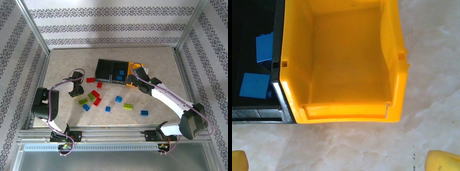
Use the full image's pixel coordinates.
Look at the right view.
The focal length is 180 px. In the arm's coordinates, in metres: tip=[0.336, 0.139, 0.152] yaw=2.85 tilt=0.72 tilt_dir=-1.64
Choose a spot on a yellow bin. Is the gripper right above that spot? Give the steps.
Yellow bin: pixel (344, 112)
Going straight down, the gripper lands at: (358, 146)
Error right in the picture ≈ -0.009 m
Error up in the picture ≈ 0.038 m
Picture right, in the arm's axes = (cos(yaw), sin(yaw)) = (cos(2.85), sin(2.85)) = (-0.958, 0.287)
Picture up, in the arm's axes = (-sin(yaw), cos(yaw)) = (-0.287, -0.958)
Move = error right × picture right + error up × picture up = -0.009 × (-0.958, 0.287) + 0.038 × (-0.287, -0.958) = (-0.002, -0.039) m
Target = tip + move = (0.336, 0.139) + (-0.002, -0.039) = (0.334, 0.100) m
Distance to move = √((-0.002)² + (-0.039)²) = 0.039 m
Lined up (within 0.02 m)? 0.039 ≥ 0.02, so no
